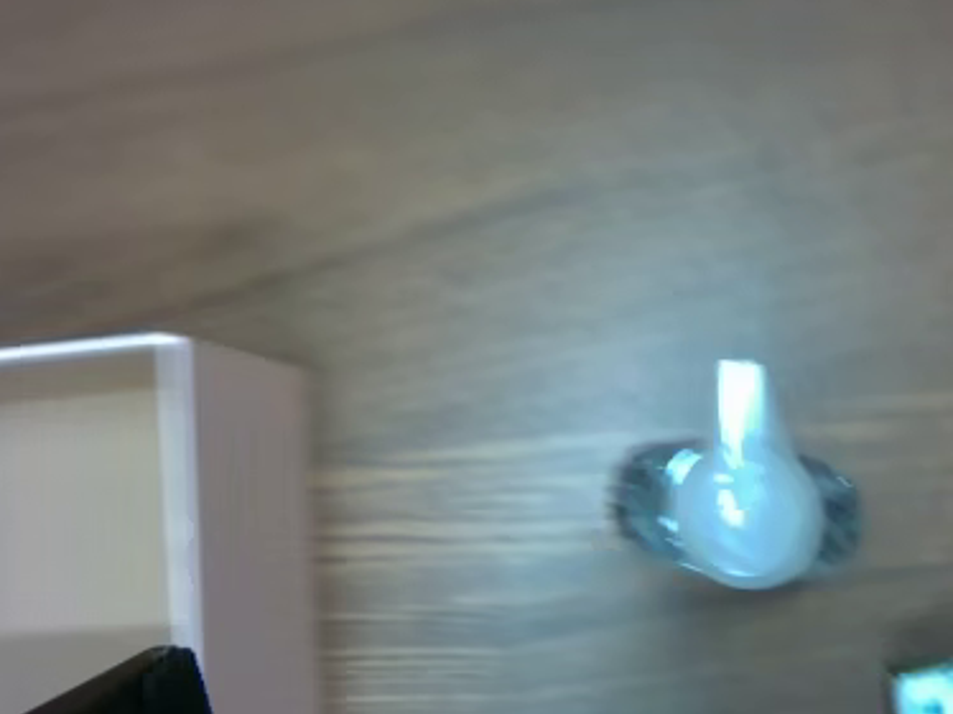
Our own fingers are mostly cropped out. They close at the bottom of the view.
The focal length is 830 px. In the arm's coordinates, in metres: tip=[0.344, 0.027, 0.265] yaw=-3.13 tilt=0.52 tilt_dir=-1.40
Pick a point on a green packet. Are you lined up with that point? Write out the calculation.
Green packet: pixel (944, 692)
Going straight down, the gripper lands at: (636, 546)
Error right in the picture: about 0.119 m
Error up in the picture: about -0.061 m
Picture right, in the arm's axes = (cos(yaw), sin(yaw)) = (cos(-3.13), sin(-3.13)) = (-1.000, -0.012)
Picture up, in the arm's axes = (-sin(yaw), cos(yaw)) = (0.012, -1.000)
Move = error right * picture right + error up * picture up = 0.119 * (-1.000, -0.012) + (-0.061) * (0.012, -1.000) = (-0.120, 0.060) m
New position = tip + move = (0.344, 0.027) + (-0.120, 0.060) = (0.224, 0.087) m
Distance to move = sqrt((-0.120)^2 + 0.060^2) = 0.134 m
Lined up (within 0.02 m)? 0.134 >= 0.02, so no
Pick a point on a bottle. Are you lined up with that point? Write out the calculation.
Bottle: pixel (735, 508)
Going straight down, the gripper lands at: (636, 546)
Error right in the picture: about 0.026 m
Error up in the picture: about 0.017 m
Picture right, in the arm's axes = (cos(yaw), sin(yaw)) = (cos(-3.13), sin(-3.13)) = (-1.000, -0.012)
Picture up, in the arm's axes = (-sin(yaw), cos(yaw)) = (0.012, -1.000)
Move = error right * picture right + error up * picture up = 0.026 * (-1.000, -0.012) + 0.017 * (0.012, -1.000) = (-0.026, -0.017) m
New position = tip + move = (0.344, 0.027) + (-0.026, -0.017) = (0.318, 0.010) m
Distance to move = sqrt((-0.026)^2 + (-0.017)^2) = 0.031 m
Lined up (within 0.02 m)? 0.031 >= 0.02, so no
